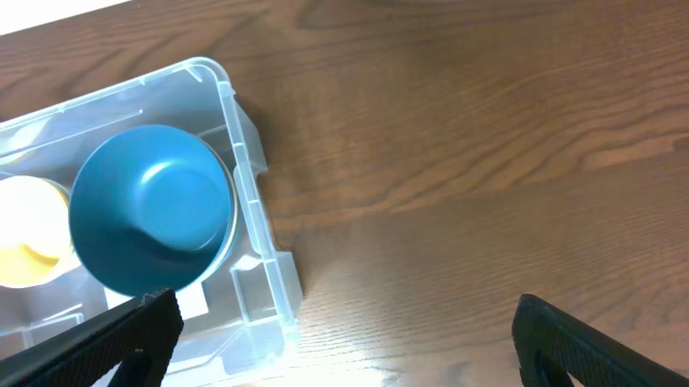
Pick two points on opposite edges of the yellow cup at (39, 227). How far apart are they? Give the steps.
True size ≈ 12.0 cm
Edge pixels: (39, 178), (39, 284)
Apparent size = 284 - 178 = 106 px
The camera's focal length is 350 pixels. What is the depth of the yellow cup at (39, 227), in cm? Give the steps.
Depth = focal length · true size / apparent size = 350 · 12.0 / 106 = 39.6 cm
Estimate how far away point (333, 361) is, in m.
0.402
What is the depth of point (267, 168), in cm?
42.9
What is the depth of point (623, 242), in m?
0.383
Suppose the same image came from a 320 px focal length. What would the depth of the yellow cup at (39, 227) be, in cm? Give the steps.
Depth = focal length · true size / apparent size = 320 · 12.0 / 106 = 36.2 cm
